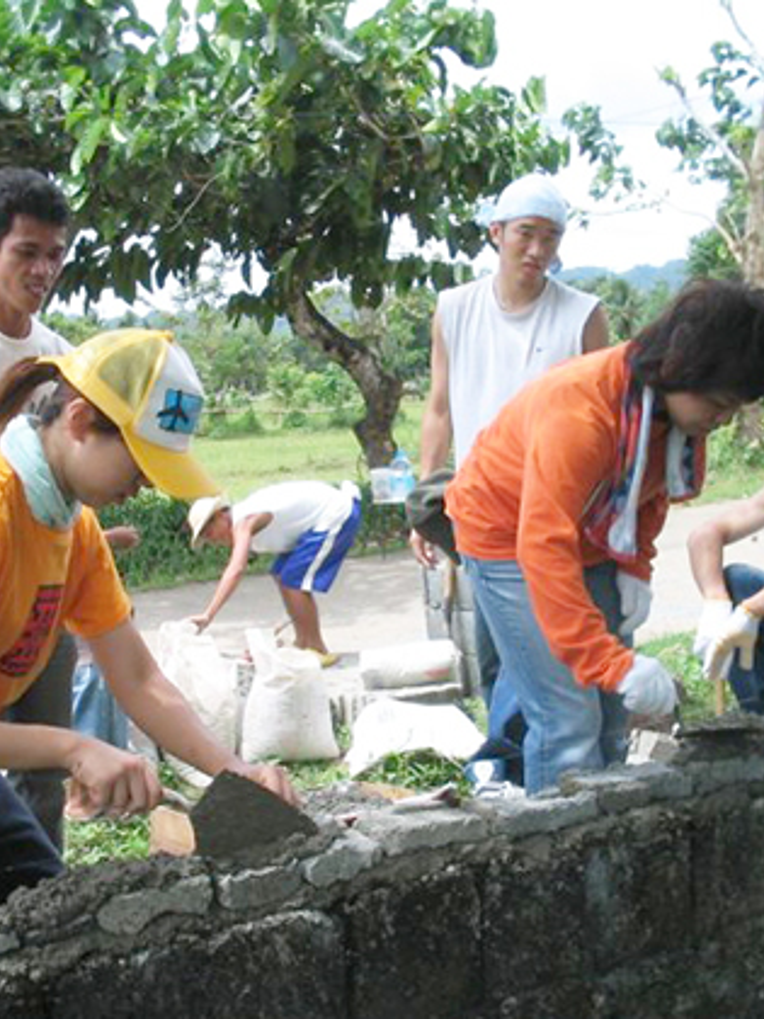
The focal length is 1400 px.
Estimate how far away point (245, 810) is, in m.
2.178
